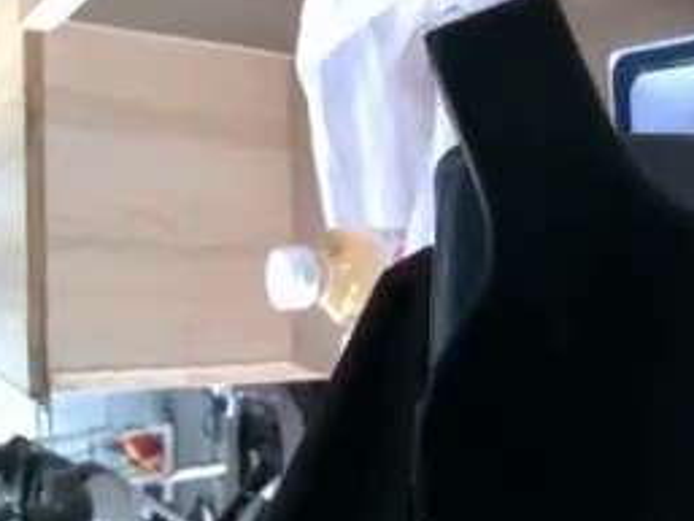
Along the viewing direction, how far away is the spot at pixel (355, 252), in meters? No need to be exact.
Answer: 0.58 meters
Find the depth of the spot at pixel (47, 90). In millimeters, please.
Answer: 858 millimeters
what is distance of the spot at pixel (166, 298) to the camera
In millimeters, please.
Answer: 913 millimeters
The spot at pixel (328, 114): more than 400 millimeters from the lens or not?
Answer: Yes
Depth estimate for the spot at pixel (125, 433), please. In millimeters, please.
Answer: 3345 millimeters
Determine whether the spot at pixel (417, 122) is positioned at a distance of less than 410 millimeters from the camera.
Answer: No
